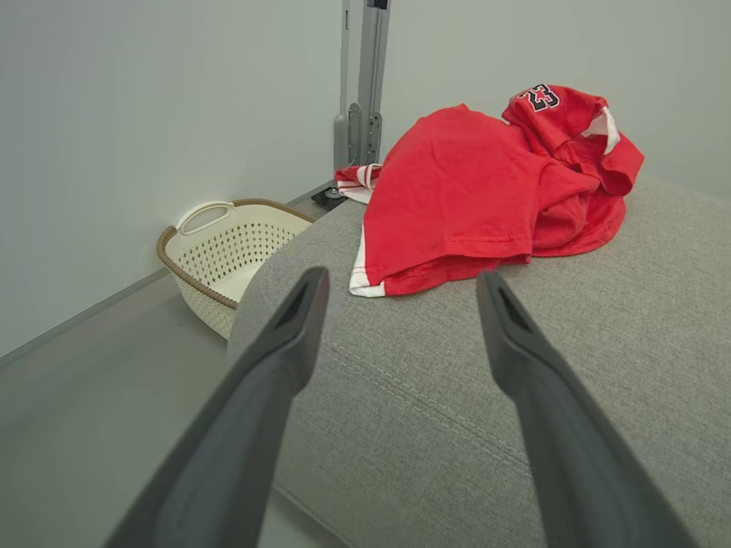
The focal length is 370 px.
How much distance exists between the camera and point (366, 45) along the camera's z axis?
2.469 feet

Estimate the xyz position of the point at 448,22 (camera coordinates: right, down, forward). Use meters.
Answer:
(0.151, -0.459, 0.649)

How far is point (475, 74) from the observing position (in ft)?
2.210

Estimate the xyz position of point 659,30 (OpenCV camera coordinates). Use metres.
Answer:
(0.454, -0.378, 0.518)

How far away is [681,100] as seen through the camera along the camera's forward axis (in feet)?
1.807

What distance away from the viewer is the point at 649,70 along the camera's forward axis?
54.8cm

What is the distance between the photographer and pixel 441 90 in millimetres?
718

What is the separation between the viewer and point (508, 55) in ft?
2.077

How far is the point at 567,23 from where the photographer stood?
567 mm

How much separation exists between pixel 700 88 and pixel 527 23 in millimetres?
298

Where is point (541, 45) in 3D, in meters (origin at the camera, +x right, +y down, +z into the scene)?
(0.300, -0.394, 0.600)

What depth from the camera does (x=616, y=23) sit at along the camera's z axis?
1.762 ft

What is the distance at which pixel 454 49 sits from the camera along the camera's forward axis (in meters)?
0.668
